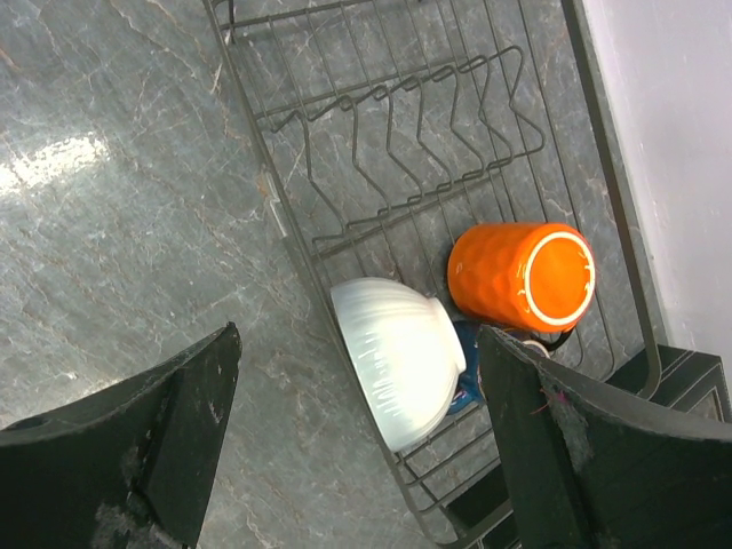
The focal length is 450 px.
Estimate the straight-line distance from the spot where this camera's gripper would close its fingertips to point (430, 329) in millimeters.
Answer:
133

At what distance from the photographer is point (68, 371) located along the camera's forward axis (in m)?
0.295

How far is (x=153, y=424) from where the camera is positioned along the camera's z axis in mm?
88

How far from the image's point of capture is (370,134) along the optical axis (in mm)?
379

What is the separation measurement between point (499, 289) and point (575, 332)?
8.57 inches

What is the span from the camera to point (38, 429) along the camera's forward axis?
7.0 centimetres

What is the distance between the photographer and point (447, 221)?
40.7 cm

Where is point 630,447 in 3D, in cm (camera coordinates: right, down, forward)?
(3.9, 2.5, 6.5)

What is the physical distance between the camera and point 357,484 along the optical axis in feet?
1.277

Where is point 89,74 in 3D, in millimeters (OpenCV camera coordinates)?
(-181, -133, 292)

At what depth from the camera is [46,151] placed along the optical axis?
0.284 m

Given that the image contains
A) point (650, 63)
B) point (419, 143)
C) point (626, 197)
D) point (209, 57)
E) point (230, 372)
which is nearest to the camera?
point (230, 372)

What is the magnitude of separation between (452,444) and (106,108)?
1.314 feet

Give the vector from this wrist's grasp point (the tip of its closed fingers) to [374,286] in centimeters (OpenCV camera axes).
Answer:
(0.9, -1.4, 13.6)

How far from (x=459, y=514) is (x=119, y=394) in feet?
1.342

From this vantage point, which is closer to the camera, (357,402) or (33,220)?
(33,220)

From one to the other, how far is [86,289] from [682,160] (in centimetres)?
59.3

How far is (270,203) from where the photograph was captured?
13.62 inches

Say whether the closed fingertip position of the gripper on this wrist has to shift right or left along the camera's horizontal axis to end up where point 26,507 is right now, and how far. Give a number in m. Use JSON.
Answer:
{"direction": "left", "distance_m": 0.041}

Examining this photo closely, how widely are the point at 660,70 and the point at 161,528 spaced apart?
0.589m

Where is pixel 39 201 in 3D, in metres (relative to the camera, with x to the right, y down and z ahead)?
(-0.208, -0.047, 0.284)

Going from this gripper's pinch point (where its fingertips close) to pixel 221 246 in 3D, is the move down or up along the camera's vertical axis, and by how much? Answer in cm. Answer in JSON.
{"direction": "up", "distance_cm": 4.2}

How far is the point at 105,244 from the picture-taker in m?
0.301

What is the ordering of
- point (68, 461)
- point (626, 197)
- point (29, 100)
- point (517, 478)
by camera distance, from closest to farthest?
1. point (68, 461)
2. point (517, 478)
3. point (29, 100)
4. point (626, 197)

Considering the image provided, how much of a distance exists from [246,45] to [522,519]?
347mm

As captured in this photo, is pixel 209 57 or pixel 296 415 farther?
pixel 296 415
